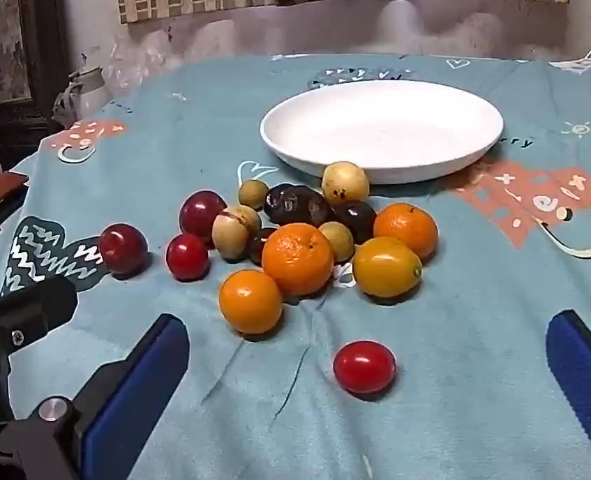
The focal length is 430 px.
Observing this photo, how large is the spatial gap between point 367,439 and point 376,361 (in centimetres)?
3.9

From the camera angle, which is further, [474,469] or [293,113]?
[293,113]

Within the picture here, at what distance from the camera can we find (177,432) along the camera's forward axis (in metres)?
0.196

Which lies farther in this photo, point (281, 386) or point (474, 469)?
point (281, 386)

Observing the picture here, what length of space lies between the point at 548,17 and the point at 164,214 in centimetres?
115.7

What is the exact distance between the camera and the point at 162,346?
0.335 feet

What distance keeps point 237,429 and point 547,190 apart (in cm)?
30.3

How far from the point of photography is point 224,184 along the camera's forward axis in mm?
414

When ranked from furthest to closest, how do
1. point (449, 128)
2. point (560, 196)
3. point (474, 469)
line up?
1. point (449, 128)
2. point (560, 196)
3. point (474, 469)

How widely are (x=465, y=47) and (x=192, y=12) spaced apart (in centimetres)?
88.0

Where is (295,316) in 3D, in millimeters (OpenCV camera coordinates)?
(-1, 47, 262)

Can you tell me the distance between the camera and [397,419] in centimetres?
18.9

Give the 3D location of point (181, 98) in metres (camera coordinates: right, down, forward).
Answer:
(-0.194, -0.226, 0.665)

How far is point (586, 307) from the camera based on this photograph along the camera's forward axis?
0.692 ft

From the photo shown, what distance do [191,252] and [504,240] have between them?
0.729 ft

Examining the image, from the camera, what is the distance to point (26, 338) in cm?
12.0

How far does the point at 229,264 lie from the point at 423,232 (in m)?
0.140

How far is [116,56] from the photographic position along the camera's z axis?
1293 millimetres

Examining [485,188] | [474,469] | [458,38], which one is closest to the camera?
[474,469]

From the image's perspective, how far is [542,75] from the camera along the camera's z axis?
0.556m

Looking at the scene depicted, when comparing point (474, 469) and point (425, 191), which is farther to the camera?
point (425, 191)

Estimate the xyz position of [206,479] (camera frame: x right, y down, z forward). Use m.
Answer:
(-0.045, 0.109, 0.172)

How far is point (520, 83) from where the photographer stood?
0.540 m
